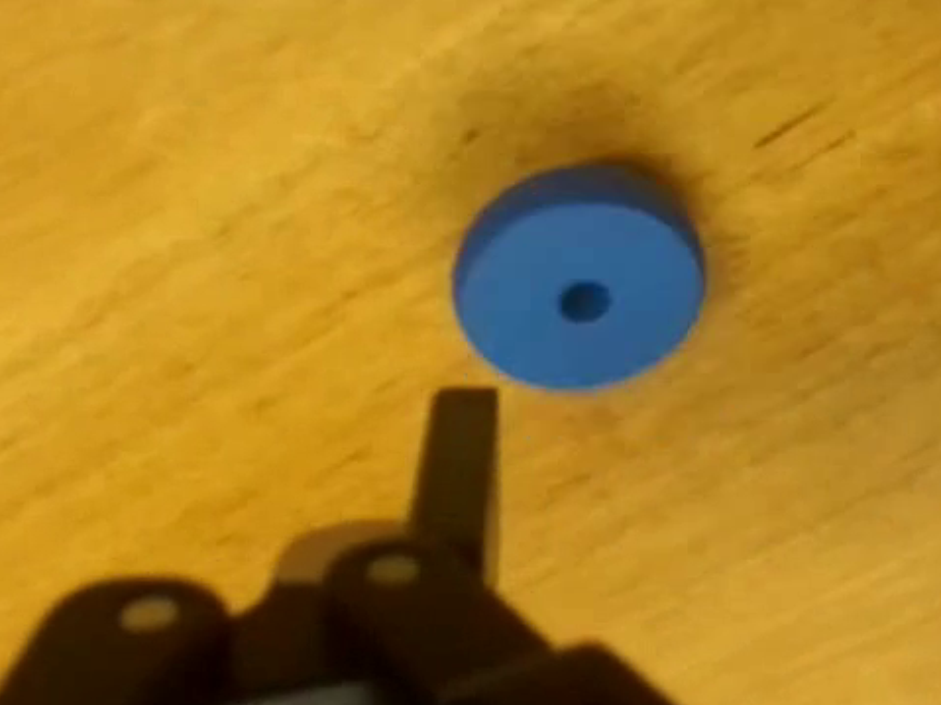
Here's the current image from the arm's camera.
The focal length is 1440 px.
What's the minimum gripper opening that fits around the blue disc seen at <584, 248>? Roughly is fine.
about 4 centimeters
